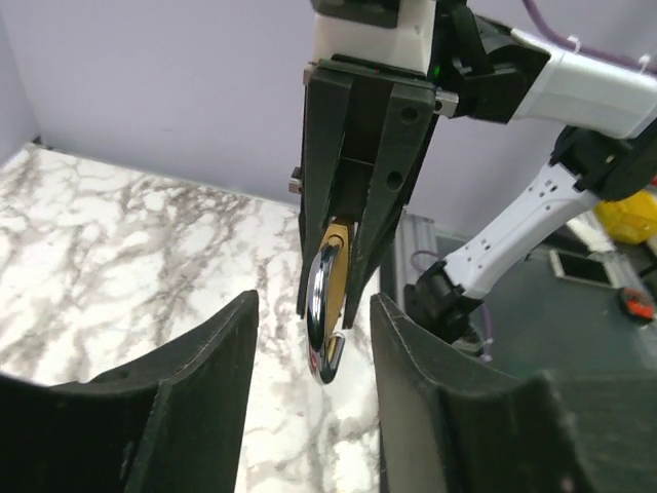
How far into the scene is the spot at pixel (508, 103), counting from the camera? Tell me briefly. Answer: Relative to the camera, the spot at pixel (508, 103) sits at a depth of 11.5 in.
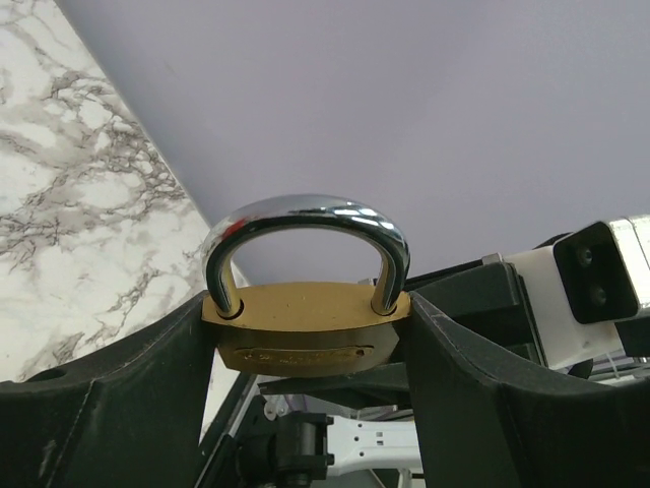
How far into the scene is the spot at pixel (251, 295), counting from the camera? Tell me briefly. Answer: Relative to the camera, the spot at pixel (251, 295) sits at a depth of 5.0 in.
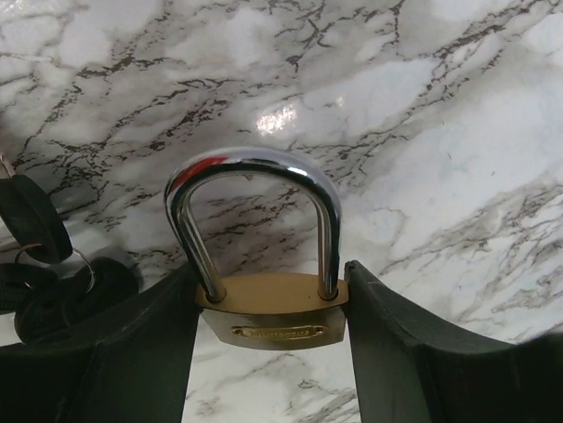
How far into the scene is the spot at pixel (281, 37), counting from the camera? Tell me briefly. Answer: Relative to the camera, the spot at pixel (281, 37) sits at a depth of 4.7 in.
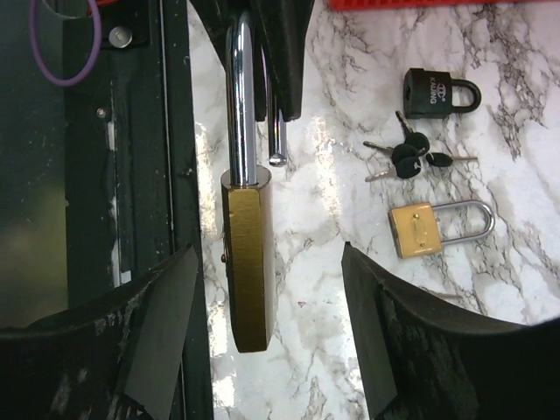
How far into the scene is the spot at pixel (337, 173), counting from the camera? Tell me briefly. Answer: Relative to the camera, the spot at pixel (337, 173) sits at a depth of 16.0 in.
